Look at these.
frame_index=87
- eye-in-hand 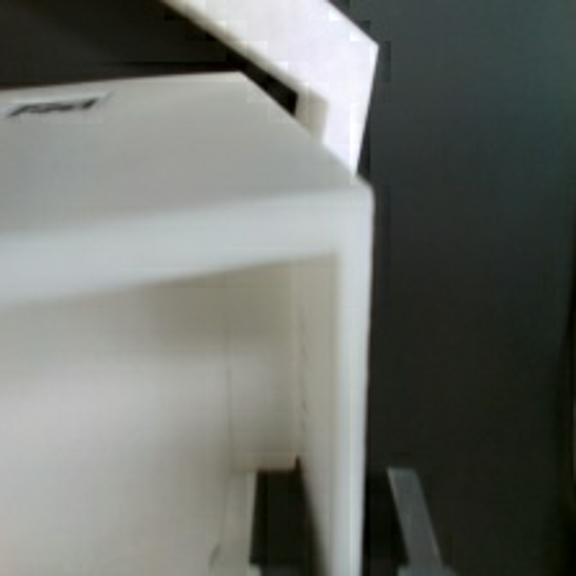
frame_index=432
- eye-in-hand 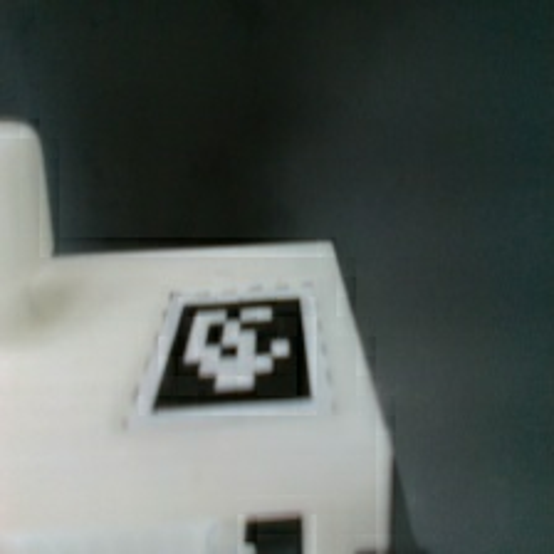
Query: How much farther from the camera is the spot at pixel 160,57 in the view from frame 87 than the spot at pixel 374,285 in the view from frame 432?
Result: 30 mm.
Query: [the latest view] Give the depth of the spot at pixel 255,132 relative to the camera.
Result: 126 mm.
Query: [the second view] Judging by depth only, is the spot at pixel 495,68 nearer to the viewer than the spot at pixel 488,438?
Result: Yes.
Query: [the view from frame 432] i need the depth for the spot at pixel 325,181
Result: 130 mm.
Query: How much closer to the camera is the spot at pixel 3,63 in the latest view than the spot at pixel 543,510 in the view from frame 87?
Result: 238 mm.
